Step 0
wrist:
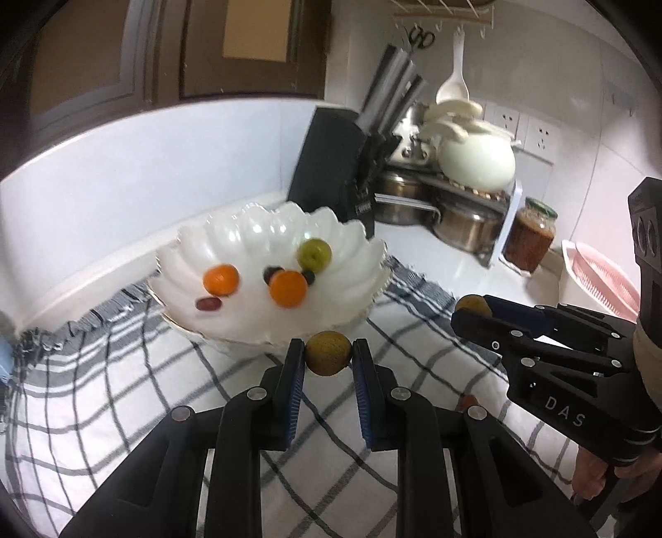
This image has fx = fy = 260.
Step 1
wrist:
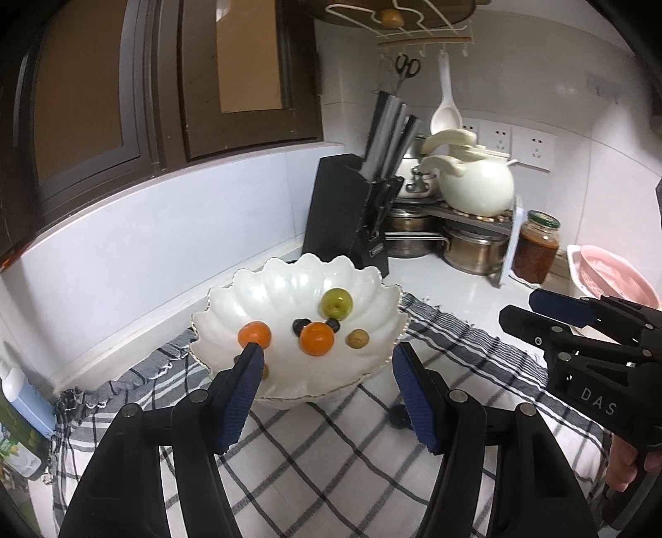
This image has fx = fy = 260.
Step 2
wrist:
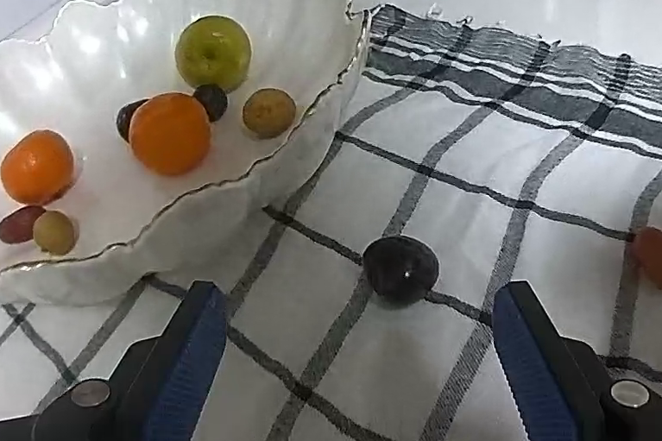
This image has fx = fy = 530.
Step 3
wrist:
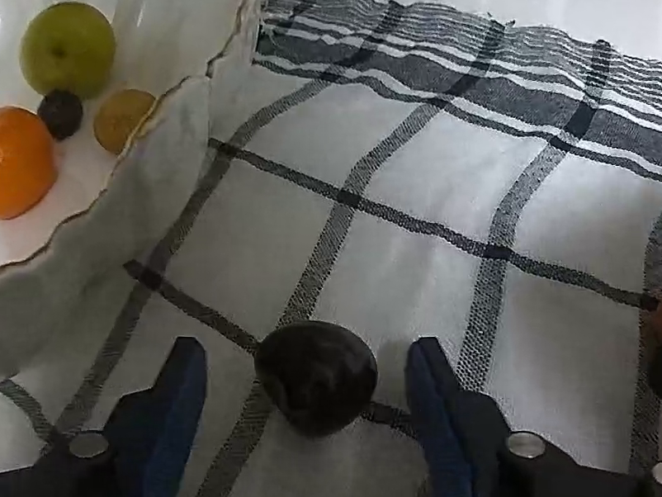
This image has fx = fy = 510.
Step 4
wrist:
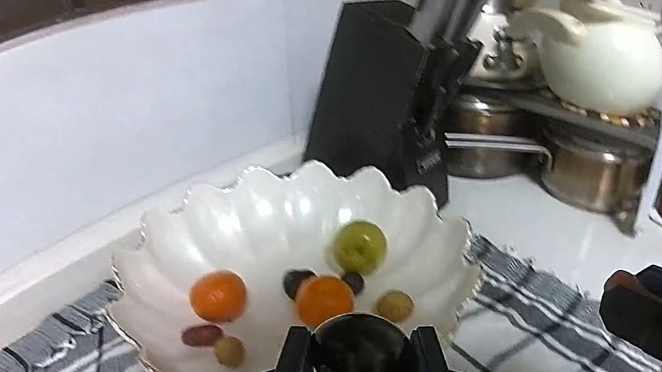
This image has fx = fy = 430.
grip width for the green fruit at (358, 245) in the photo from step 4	4.9 cm
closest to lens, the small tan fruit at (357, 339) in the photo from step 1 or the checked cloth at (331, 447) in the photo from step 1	the checked cloth
